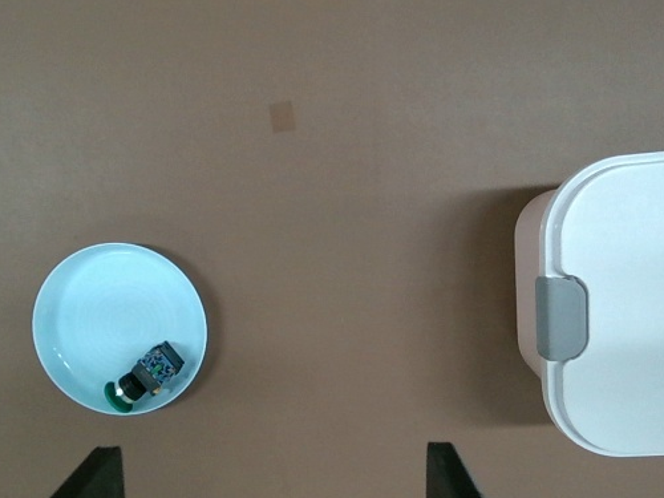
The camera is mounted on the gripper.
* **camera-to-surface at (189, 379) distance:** 0.53 meters
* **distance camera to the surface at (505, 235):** 0.54 meters
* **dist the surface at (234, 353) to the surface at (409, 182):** 0.26 meters
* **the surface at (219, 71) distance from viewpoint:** 0.52 meters
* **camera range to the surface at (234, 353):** 0.55 meters
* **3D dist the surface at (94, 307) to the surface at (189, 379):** 0.13 meters
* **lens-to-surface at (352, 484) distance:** 0.57 meters
